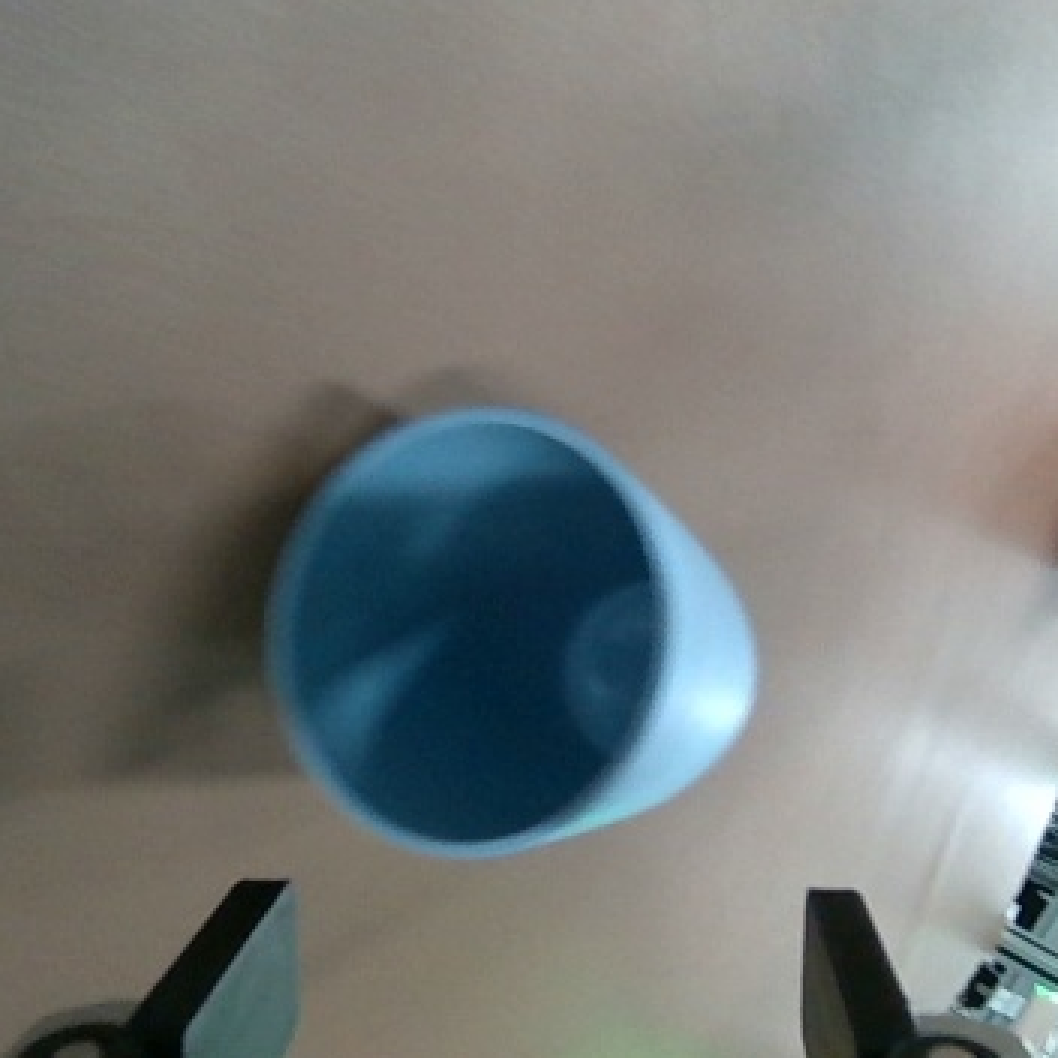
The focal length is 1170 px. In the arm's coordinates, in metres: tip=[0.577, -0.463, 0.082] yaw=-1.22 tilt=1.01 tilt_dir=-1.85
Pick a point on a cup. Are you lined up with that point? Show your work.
Cup: at (500, 629)
Going straight down, the gripper lands at: (169, 713)
Offset right in the picture: about 0.080 m
Offset up in the picture: about -0.032 m (measured in the arm's xy plane; from this camera angle, the point appears above the landing spot)
Picture right, in the arm's axes = (cos(yaw), sin(yaw)) = (cos(-1.22), sin(-1.22)) = (0.344, -0.939)
Picture up, in the arm's axes = (-sin(yaw), cos(yaw)) = (0.939, 0.344)
Move = offset right * picture right + offset up * picture up = 0.080 * (0.344, -0.939) + (-0.032) * (0.939, 0.344) = (-0.003, -0.086) m
Goal = tip + move = (0.577, -0.463) + (-0.003, -0.086) = (0.574, -0.549) m
Distance to move = sqrt((-0.003)^2 + (-0.086)^2) = 0.086 m
Lined up (within 0.02 m)? 0.086 >= 0.02, so no
